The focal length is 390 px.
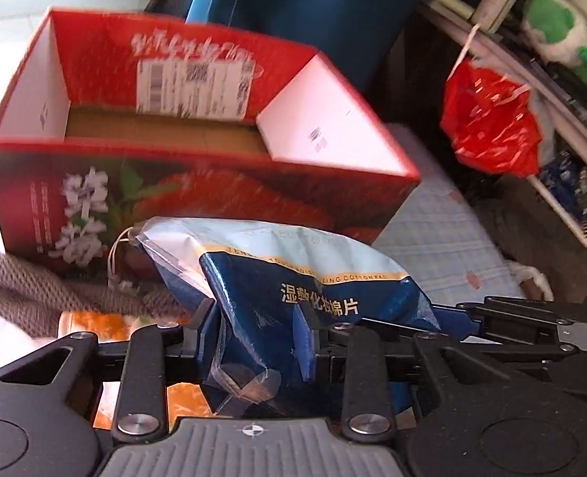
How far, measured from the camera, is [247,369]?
0.128 meters

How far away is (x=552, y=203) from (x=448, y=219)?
0.521 ft

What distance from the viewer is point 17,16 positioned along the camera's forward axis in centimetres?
130.3

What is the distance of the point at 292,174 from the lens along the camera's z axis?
25.0 cm

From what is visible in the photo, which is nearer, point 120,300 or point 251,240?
point 251,240

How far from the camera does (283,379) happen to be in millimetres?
129

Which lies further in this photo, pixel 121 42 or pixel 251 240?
pixel 121 42

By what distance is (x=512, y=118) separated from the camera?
0.431m

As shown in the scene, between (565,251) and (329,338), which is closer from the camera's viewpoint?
(329,338)

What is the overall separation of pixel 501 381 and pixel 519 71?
528 mm

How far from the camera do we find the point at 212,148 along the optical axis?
412 millimetres

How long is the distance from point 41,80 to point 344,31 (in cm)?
40.0

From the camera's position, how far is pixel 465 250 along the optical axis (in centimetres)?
50.7

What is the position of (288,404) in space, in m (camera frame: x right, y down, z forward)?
(-0.001, 0.060, 0.133)

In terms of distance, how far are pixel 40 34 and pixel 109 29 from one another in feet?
0.343

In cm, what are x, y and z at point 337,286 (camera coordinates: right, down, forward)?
(1.9, 2.0, 16.1)

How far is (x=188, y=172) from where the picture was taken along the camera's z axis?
22.0cm

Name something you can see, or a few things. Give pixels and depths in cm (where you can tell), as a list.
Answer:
- blue cotton-pad bag (314, 282): 15.4 cm
- red strawberry box (209, 198): 24.0 cm
- red plastic bag (492, 124): 43.6 cm
- grey knitted cloth (14, 287): 20.3 cm
- cluttered shelf (576, 72): 46.4 cm
- orange printed pack (93, 324)
